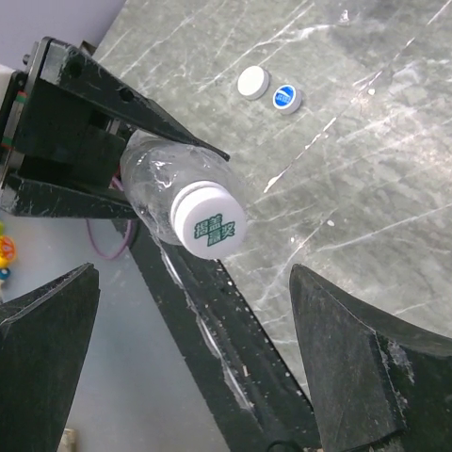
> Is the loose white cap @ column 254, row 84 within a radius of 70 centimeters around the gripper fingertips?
yep
